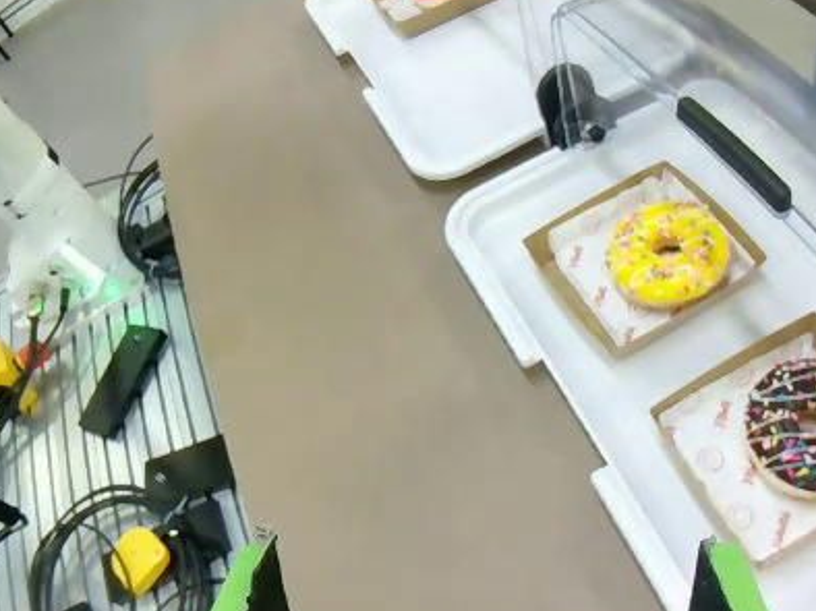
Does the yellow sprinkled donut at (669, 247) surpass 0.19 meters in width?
Nope.
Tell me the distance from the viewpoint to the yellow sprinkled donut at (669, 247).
54.8 centimeters.
